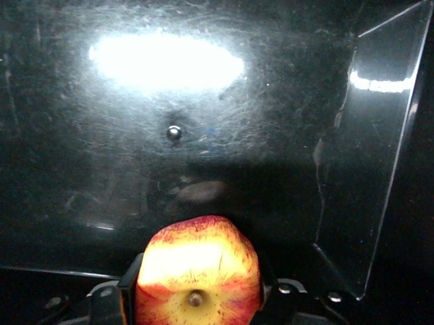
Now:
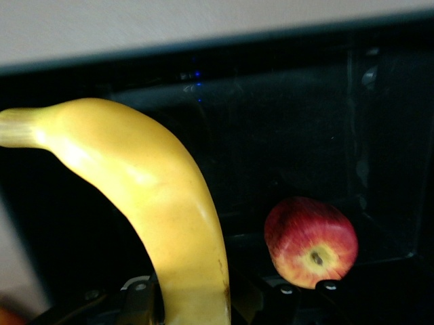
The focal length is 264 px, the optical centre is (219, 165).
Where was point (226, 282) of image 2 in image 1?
moved
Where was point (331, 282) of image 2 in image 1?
on the gripper
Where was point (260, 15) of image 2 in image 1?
out of view
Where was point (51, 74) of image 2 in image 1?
out of view
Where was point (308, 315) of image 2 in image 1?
on the gripper
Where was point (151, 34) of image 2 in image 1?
out of view
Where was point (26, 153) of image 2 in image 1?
out of view
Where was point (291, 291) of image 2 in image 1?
on the gripper
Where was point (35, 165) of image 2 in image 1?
out of view
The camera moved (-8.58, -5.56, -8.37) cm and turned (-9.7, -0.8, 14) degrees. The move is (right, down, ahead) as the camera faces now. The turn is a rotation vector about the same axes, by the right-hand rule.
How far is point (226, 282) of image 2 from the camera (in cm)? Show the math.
Match in image 1: it moved, so can't triangulate
Depth by eye ≈ 11.9 cm
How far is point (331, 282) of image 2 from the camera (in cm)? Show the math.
Match in image 1: it moves with the camera, so can't triangulate
Depth by eye ≈ 11.2 cm
